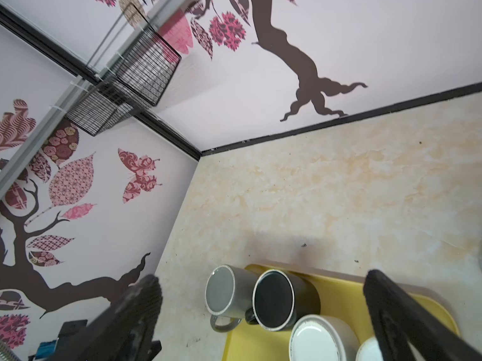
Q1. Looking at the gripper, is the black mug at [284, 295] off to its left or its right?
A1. right

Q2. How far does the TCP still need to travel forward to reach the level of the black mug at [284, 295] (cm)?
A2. 14

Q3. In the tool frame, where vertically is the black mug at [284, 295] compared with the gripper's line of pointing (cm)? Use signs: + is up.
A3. -23

